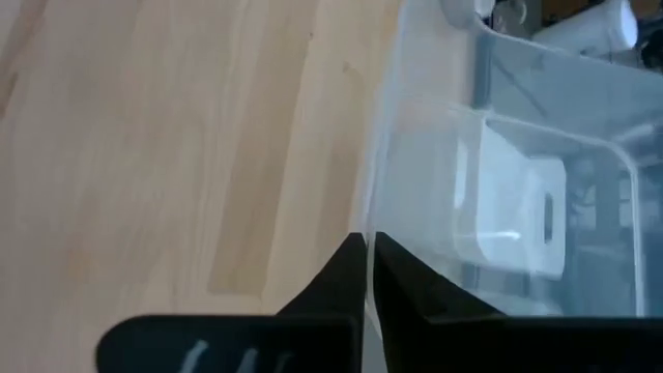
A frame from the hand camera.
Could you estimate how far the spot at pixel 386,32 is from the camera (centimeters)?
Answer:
The depth is 40 centimeters.
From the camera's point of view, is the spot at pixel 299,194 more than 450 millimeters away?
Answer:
no
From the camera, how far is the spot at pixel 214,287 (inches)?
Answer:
10 inches.
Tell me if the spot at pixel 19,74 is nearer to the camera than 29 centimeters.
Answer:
yes
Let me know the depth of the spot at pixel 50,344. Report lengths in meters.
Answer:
Its depth is about 0.20 meters.
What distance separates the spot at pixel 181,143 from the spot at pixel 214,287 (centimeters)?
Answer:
Close to 11 centimeters.
